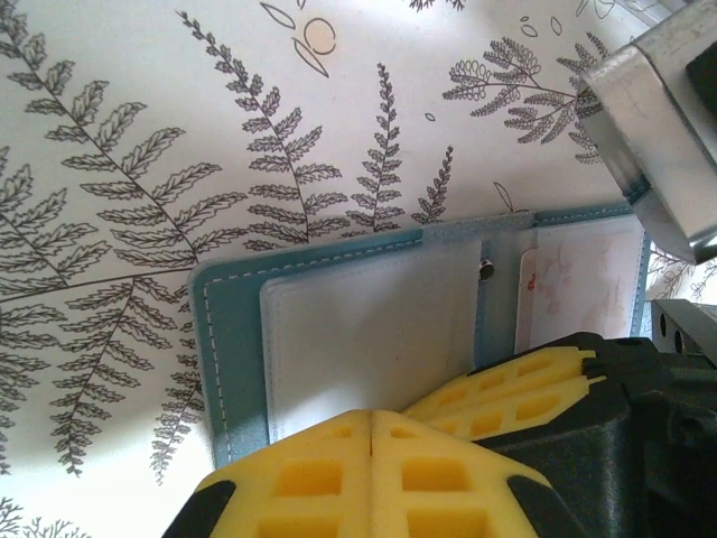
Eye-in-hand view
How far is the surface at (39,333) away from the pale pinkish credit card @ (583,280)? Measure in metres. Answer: roughly 0.156 metres
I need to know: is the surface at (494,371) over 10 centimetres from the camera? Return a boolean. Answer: True
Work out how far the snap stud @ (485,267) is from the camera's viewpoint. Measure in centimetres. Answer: Close to 12.9 centimetres.
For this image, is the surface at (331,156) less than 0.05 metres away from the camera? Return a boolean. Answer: False
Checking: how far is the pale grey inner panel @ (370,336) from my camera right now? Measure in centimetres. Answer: About 11.4 centimetres.
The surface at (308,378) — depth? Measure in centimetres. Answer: About 10.8 centimetres from the camera.
